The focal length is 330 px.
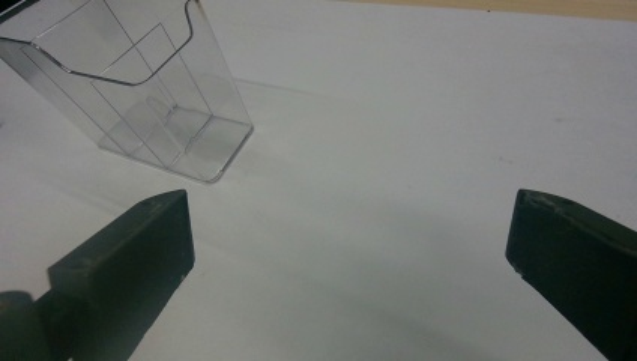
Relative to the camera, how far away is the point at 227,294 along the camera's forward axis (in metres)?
0.179

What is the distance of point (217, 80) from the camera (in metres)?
0.201

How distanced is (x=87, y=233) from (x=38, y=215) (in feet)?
0.168

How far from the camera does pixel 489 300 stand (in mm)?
158

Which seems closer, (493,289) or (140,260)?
(140,260)

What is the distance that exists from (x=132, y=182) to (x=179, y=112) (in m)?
0.090

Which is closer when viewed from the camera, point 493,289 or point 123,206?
point 493,289

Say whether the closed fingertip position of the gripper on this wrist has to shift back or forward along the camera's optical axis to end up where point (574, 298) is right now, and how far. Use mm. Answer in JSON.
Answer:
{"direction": "back", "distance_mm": 42}

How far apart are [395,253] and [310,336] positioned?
0.203ft

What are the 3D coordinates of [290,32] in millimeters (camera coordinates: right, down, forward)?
(-26, -147, 321)

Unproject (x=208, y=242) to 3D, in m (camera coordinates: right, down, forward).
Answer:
(-0.067, 0.038, 0.199)

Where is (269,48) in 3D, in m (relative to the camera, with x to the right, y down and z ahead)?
(-0.045, -0.126, 0.311)

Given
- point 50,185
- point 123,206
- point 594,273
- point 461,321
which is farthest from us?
point 50,185

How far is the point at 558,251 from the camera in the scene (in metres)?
0.073

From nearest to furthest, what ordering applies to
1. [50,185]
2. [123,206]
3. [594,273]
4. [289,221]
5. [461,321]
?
[594,273]
[461,321]
[289,221]
[123,206]
[50,185]

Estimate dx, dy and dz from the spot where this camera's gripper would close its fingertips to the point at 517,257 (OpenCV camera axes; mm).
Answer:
(44, 12, -27)

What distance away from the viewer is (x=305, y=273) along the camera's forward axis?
179 millimetres

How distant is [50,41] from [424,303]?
0.252 m

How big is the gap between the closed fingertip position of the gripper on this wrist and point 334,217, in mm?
85

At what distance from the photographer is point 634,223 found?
6.61 inches

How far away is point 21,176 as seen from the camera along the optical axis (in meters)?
0.260

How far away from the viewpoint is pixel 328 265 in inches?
7.08

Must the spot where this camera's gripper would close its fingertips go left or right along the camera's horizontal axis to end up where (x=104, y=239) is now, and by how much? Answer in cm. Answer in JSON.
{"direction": "left", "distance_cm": 5.1}

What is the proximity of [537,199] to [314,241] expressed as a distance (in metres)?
0.127

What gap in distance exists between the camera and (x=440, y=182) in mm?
199

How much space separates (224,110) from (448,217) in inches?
6.12

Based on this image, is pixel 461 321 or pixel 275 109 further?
pixel 275 109
